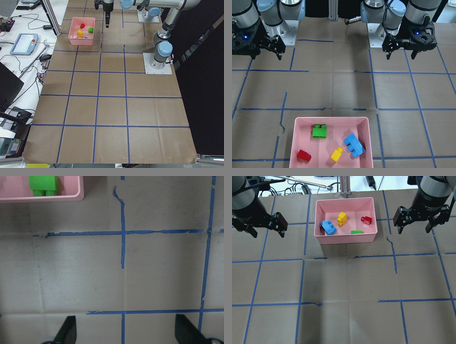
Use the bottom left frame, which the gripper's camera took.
Does the TCP fall short of the green block @ x=42, y=185 after 0.15 meters along its heading?
a) No b) Yes

b)

Horizontal and vertical move so the jaws point at the green block @ x=42, y=185?
a) left by 0.18 meters and down by 0.21 meters b) right by 0.18 meters and up by 0.21 meters c) left by 0.18 meters and up by 0.21 meters d) right by 0.18 meters and down by 0.21 meters

c)

